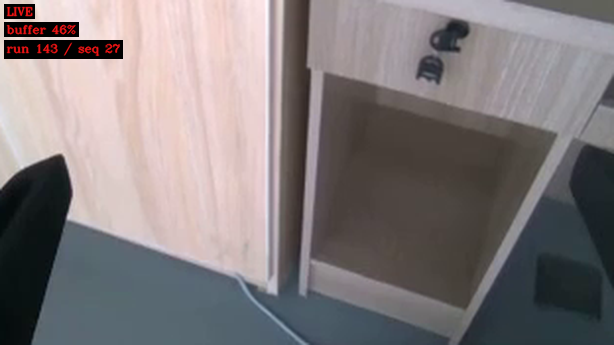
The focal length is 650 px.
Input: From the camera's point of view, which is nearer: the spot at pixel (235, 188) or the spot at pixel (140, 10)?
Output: spot at pixel (140, 10)
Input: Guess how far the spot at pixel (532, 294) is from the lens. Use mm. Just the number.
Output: 1168
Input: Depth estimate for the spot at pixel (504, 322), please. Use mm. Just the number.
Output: 1134
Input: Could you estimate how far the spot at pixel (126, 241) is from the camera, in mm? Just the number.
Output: 1193
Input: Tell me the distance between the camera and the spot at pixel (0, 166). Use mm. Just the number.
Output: 1039
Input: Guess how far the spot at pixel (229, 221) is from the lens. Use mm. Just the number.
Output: 954
